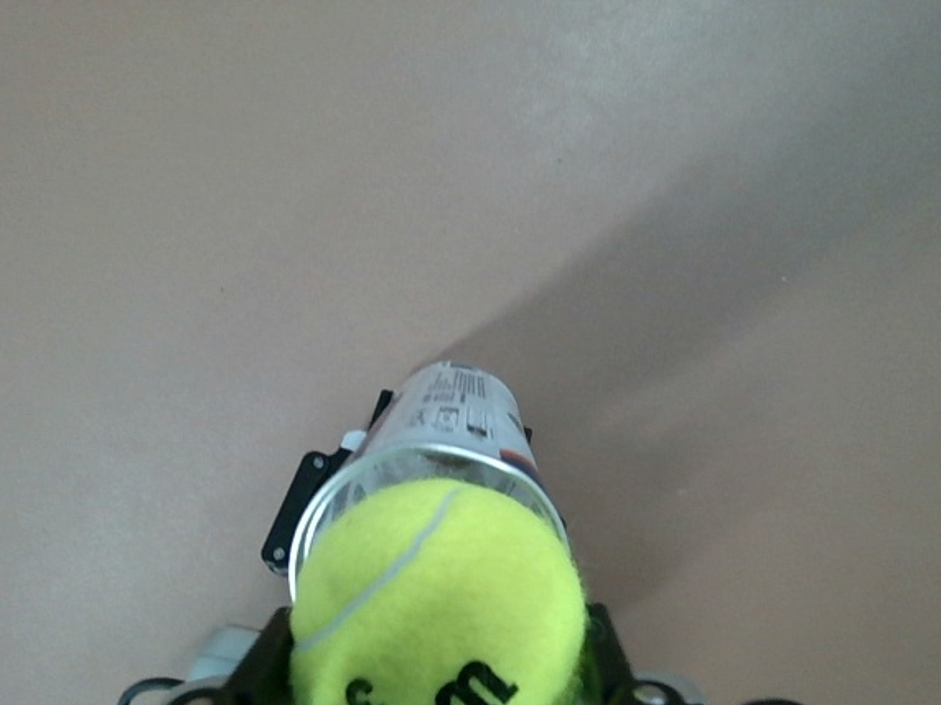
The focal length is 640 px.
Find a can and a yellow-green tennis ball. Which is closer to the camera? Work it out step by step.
Can: pixel (452, 424), depth ≈ 20.2 cm
Yellow-green tennis ball: pixel (437, 621), depth ≈ 11.3 cm
Depths: 11.3 < 20.2
Closer to the camera: yellow-green tennis ball
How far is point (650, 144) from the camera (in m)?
0.341
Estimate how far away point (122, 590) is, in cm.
39.2
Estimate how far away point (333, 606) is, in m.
0.119
